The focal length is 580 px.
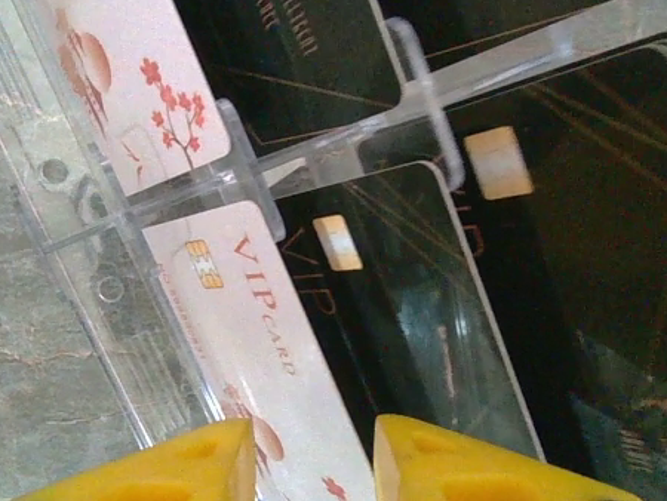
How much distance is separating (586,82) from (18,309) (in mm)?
154

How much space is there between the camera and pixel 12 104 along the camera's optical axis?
6.03 inches

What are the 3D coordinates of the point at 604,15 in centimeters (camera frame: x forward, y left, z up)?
(19.1, -9.0, 7.8)

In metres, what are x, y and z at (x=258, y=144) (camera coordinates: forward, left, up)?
(0.106, 0.014, 0.020)

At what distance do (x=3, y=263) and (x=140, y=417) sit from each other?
6.0 centimetres

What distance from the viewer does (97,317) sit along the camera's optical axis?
0.547 ft

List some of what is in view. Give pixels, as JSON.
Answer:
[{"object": "clear plastic stand", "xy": [11, 95]}]

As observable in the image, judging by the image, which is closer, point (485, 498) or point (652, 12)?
point (485, 498)

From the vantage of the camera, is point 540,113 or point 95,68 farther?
point 95,68

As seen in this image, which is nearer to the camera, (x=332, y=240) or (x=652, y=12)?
(x=332, y=240)

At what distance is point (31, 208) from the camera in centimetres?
15.8

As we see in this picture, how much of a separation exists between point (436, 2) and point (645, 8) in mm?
148

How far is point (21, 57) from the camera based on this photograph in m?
0.152

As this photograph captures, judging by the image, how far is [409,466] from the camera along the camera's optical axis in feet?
0.245

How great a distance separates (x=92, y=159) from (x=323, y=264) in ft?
0.297

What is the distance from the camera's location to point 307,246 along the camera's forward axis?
0.107 meters

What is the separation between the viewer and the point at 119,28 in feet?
0.357

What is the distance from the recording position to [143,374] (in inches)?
6.78
